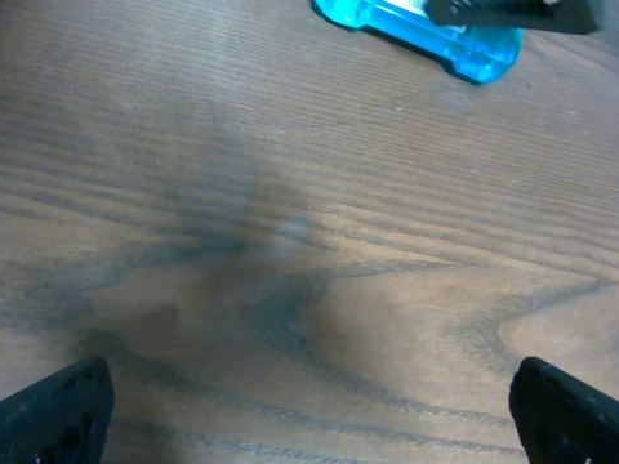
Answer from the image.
Depth aside, aligning with the blue bottle seen at (481, 47) needs a move of 105 millimeters right and 63 millimeters up.
The axial distance from the jaws to the blue bottle seen at (481, 47) is 205 millimeters.
